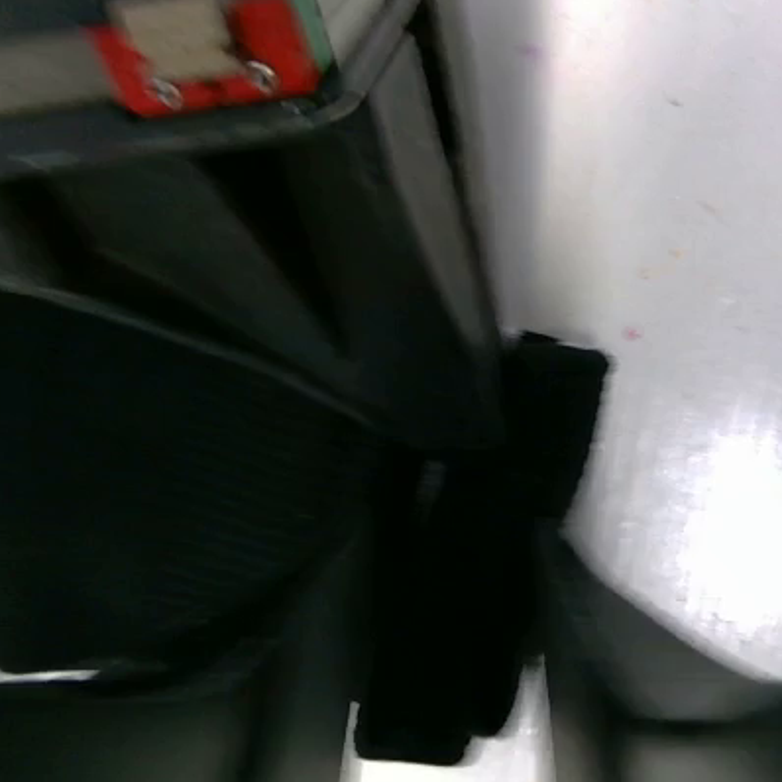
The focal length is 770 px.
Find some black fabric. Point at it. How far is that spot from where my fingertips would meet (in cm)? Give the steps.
Where the fingertips would meet: at (453, 532), depth ~ 14.9 cm
Black fabric: at (458, 608), depth ~ 15.9 cm
Forward = object depth - fingertip depth = 15.9 - 14.9 = 1.0 cm
Right of the fingertips ~ 0.1 cm
Down from the fingertips ~ 1.7 cm
Distance = sqrt(forward**2 + right**2 + down**2) = sqrt(1.0**2 + 0.1**2 + 1.7**2) = 2.0 cm
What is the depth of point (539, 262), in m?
0.154
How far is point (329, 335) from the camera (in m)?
0.112
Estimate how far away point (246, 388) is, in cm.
15.7
